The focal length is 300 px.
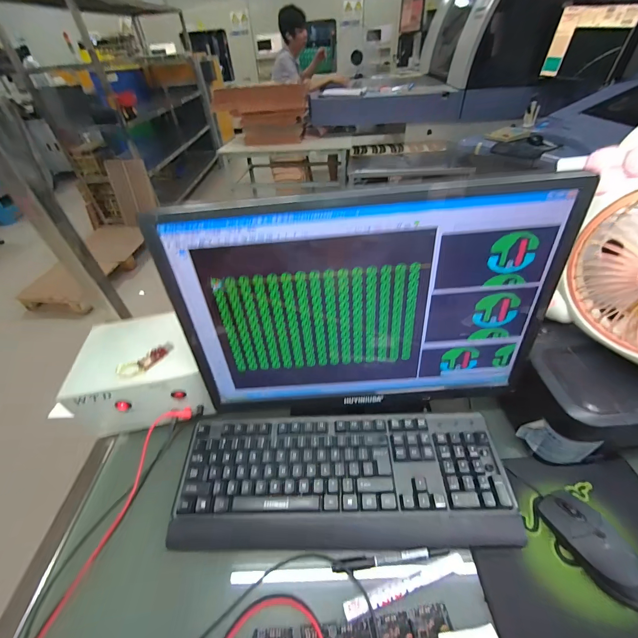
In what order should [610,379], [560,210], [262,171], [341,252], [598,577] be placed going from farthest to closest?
1. [262,171]
2. [341,252]
3. [610,379]
4. [598,577]
5. [560,210]

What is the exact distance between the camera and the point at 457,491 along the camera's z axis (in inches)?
15.06

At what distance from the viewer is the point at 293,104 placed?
6.101 feet

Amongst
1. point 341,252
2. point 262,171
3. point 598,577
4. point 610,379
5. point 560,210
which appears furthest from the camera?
point 262,171

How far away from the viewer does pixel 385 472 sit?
1.321 ft

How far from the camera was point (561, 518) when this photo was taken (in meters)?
0.359

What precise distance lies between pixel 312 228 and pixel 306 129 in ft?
6.804

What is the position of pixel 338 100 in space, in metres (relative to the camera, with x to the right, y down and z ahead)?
(0.129, -1.423, 1.966)

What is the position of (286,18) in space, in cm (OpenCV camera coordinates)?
(-22.5, -206.1, 207.3)

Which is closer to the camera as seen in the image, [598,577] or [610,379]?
[598,577]

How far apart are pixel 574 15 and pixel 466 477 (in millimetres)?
2247

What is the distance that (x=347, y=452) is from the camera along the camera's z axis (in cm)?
41.9

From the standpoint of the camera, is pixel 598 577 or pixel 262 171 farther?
pixel 262 171

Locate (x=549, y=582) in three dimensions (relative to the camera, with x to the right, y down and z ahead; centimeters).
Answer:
(25.5, 29.0, 33.3)

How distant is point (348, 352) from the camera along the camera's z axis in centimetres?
39.6

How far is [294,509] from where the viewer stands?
0.382 metres

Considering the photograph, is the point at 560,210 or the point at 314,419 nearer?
the point at 560,210

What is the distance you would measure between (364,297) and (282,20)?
2.658 metres

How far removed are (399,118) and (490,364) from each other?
2140 mm

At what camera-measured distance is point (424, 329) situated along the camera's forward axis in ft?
1.230

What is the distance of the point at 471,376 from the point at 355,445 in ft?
0.620

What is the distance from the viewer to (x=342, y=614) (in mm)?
322

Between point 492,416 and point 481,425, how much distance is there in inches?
2.26
